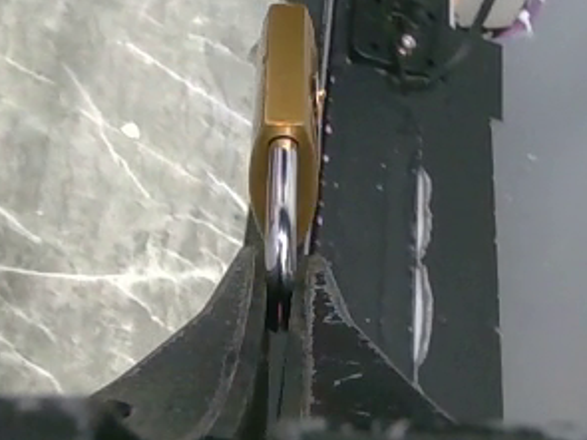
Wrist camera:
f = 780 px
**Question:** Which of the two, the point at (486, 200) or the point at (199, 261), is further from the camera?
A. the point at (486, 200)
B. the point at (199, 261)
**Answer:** A

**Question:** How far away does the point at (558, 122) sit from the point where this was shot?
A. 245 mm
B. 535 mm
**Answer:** B

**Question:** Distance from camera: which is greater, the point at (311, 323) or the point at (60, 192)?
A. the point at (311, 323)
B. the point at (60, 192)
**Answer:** B

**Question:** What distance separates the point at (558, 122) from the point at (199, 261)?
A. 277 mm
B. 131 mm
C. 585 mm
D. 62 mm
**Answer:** A

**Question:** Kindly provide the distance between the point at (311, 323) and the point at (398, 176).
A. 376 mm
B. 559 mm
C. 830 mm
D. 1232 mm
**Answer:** A

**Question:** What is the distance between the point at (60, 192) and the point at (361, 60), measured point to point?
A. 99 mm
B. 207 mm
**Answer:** B

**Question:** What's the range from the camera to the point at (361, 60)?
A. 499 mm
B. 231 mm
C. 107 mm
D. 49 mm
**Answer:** A

